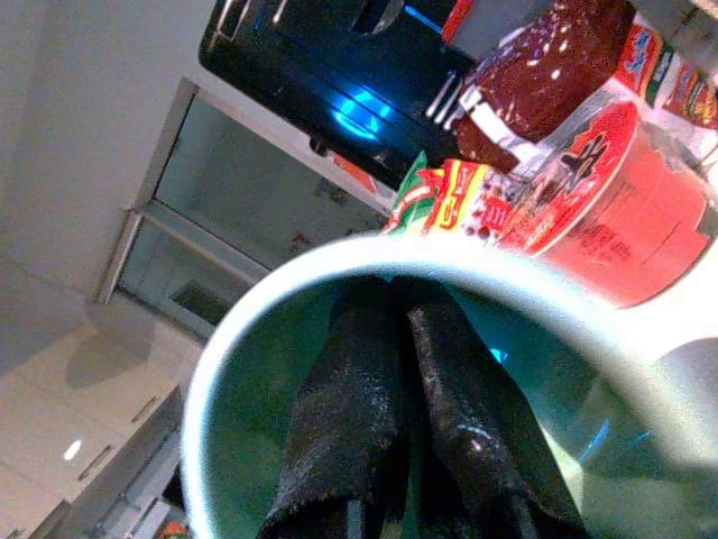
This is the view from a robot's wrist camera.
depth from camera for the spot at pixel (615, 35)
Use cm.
32.2 centimetres.
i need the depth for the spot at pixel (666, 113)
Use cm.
Roughly 32.4 centimetres.
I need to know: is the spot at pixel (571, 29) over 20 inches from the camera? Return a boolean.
false
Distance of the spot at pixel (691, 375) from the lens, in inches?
Roughly 9.4 inches from the viewpoint.
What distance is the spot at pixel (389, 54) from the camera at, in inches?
Somewhere near 19.7 inches.
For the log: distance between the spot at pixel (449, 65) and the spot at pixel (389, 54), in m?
Approximately 0.067 metres.
